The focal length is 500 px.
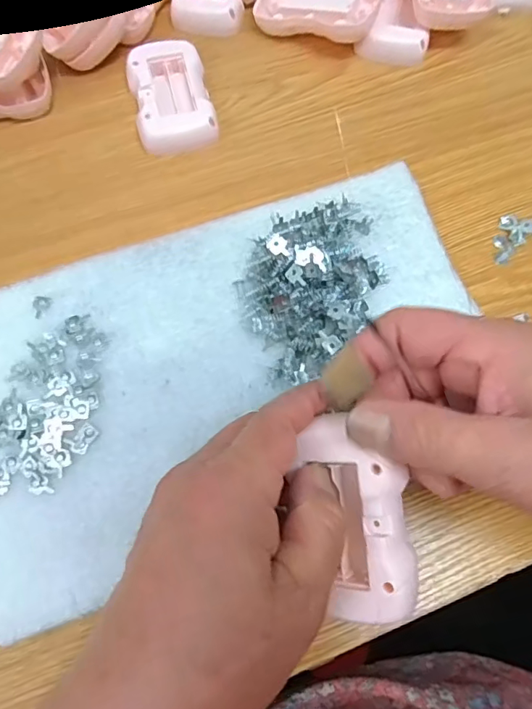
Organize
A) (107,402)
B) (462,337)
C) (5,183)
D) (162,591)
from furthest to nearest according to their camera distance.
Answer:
(5,183) → (107,402) → (462,337) → (162,591)

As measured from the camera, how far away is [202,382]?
0.28m

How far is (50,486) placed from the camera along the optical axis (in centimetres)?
26.0

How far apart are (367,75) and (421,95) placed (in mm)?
42

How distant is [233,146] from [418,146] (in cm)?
12.8

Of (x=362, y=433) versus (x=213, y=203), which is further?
(x=213, y=203)

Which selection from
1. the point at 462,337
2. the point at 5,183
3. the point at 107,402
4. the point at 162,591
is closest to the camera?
the point at 162,591

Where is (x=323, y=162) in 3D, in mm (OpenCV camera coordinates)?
(39, -130, 342)

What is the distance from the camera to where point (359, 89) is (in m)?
0.36

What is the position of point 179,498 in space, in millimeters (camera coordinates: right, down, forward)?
(-31, 51, 178)

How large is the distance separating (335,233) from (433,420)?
15.5cm

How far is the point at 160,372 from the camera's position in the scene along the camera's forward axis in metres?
0.28

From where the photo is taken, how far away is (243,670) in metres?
0.15

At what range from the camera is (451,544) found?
265mm

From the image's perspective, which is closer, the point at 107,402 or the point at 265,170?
the point at 107,402

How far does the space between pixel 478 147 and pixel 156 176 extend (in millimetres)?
223

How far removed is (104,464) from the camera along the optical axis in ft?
0.86

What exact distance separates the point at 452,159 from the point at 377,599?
28.6 cm

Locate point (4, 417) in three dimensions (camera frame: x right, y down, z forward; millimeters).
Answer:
(-141, 34, 271)

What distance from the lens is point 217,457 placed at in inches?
7.41

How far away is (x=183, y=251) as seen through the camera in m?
0.31

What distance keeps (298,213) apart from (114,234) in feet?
0.38

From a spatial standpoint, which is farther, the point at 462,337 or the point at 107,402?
the point at 107,402
